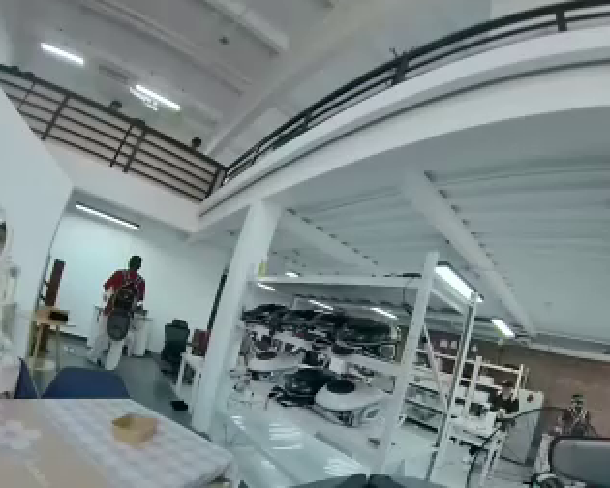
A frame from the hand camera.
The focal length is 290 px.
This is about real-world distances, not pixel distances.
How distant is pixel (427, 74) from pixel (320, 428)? approximately 2.11 m
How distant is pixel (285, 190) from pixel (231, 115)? approximately 4.70 m
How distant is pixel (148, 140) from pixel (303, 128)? approximately 2.67 m
